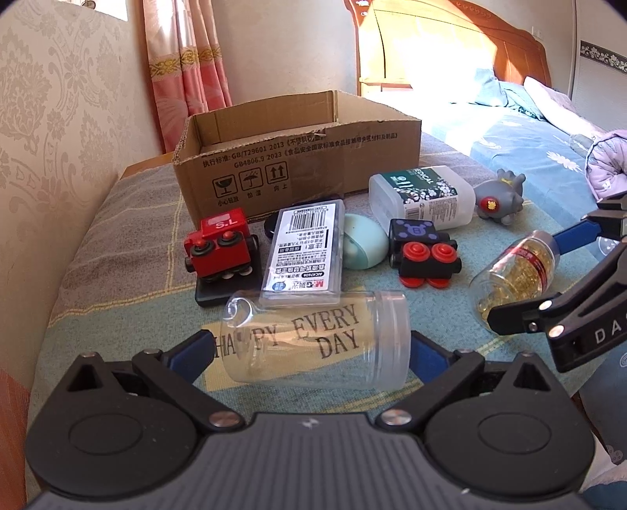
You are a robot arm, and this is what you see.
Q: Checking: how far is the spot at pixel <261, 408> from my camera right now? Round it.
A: 15 cm
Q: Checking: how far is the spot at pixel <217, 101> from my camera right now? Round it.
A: 93 cm
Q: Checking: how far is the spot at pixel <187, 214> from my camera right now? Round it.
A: 30 cm
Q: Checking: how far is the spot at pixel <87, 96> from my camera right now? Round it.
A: 32 cm
